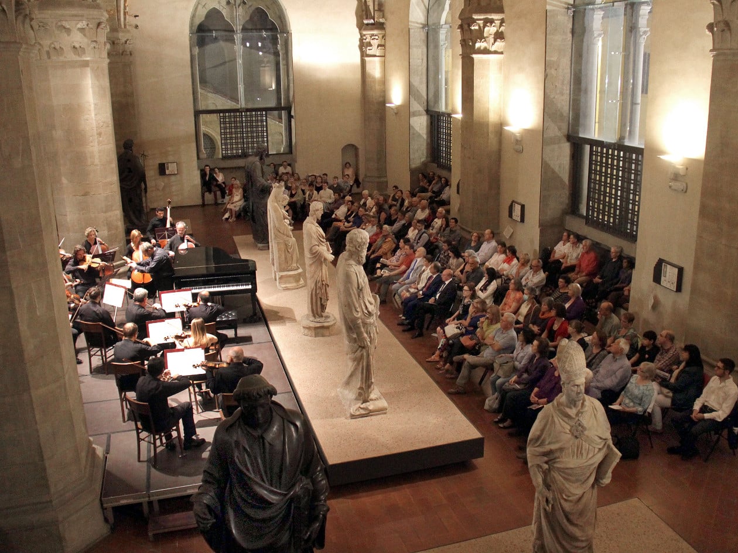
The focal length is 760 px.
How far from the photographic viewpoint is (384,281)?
13958mm

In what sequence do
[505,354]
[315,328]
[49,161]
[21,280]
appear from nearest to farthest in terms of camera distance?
1. [21,280]
2. [505,354]
3. [315,328]
4. [49,161]

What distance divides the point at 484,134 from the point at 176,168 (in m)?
11.3

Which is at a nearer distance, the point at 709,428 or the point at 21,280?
the point at 21,280

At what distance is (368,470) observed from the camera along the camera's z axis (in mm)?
8018

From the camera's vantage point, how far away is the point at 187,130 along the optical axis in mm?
23198

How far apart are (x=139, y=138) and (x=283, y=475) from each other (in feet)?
65.5

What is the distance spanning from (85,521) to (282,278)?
7360 mm

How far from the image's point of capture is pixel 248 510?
4.41m

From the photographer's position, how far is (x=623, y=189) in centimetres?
1287

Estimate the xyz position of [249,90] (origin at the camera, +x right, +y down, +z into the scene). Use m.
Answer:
(-3.77, -5.90, 24.24)

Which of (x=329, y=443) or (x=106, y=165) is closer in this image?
(x=329, y=443)

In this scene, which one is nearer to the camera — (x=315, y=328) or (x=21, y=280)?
(x=21, y=280)

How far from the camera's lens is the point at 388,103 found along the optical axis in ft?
75.6

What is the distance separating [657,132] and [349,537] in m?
7.08

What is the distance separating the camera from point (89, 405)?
382 inches

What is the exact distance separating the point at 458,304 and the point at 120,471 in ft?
20.9

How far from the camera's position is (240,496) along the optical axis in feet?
14.5

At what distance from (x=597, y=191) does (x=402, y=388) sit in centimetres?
623

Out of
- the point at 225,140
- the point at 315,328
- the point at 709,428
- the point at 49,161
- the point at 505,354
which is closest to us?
the point at 709,428

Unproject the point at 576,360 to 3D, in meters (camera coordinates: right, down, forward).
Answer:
(1.37, 0.56, 5.02)

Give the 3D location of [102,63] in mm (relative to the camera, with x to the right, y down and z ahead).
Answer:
(-4802, -3839, 13843)

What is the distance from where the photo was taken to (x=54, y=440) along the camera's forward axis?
683 cm
